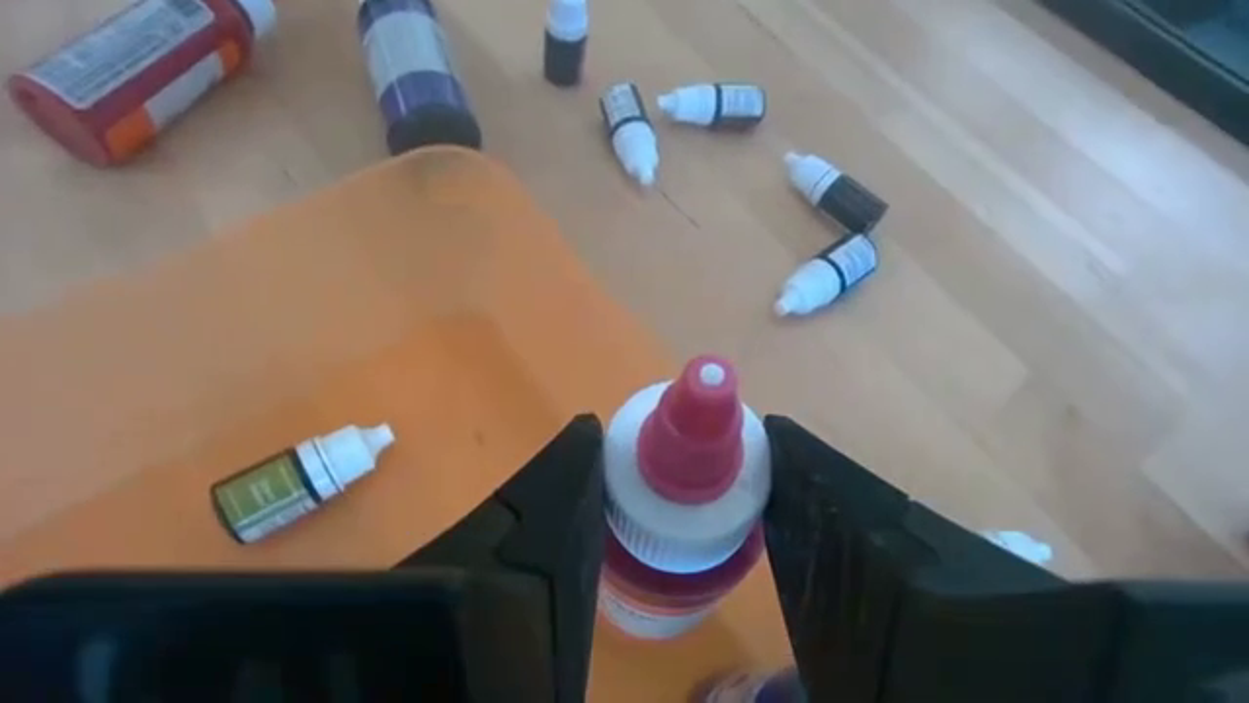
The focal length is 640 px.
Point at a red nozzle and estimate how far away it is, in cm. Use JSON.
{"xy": [691, 428], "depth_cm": 8.2}
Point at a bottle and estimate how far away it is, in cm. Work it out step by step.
Pixel: (276, 491)
Opposite edges: (292, 448), (319, 504)
Apparent size = √((319 - 292)² + (504 - 448)²) = 62 px
Actual size ≈ 1.8 cm
Distance from the camera = focal length · actual size / apparent size = 640 · 1.8 / 62 = 18.6 cm
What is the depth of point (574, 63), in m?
0.287
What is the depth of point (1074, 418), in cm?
24.6
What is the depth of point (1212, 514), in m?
0.233
